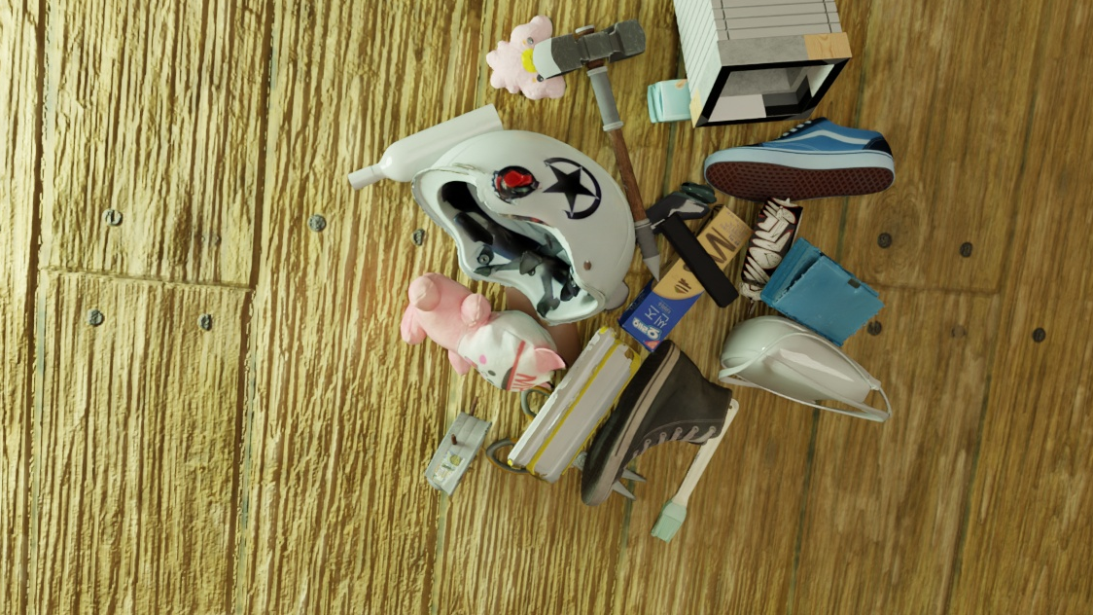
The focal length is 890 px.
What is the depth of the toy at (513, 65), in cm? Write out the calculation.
Opposite edges: (536, 16), (536, 100)
True size ≈ 10.4 cm
Size in the image = 100 − 16 = 84 px
Depth = focal length × true size ÷ size in the image = 890 × 10.4 ÷ 84 = 110.2 cm
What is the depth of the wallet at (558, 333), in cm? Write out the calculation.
Opposite edges: (505, 287), (579, 355)
True size ≈ 13.0 cm
Size in the image = √((579 − 505)² + (355 − 287)²) = 100 px
Depth = focal length × true size ÷ size in the image = 890 × 13.0 ÷ 100 = 115.7 cm
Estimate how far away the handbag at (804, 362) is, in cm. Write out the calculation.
Opposite edges: (719, 358), (891, 406)
True size ≈ 22.4 cm
Size in the image = √((891 − 719)² + (406 − 358)²) = 179 px
Depth = focal length × true size ÷ size in the image = 890 × 22.4 ÷ 179 = 111.4 cm
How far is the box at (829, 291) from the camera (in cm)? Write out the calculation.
Opposite edges: (778, 266), (862, 327)
True size ≈ 13.1 cm
Size in the image = √((862 − 778)² + (327 − 266)²) = 104 px
Depth = focal length × true size ÷ size in the image = 890 × 13.1 ÷ 104 = 112.1 cm
